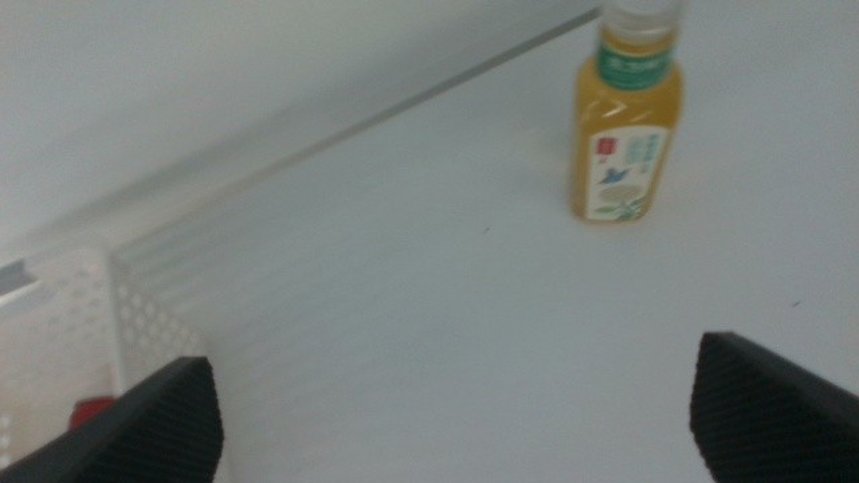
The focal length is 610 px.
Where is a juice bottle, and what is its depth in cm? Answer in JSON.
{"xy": [627, 128], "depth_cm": 35.7}
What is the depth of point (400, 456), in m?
0.43
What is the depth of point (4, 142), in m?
0.45
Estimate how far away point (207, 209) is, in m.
0.56
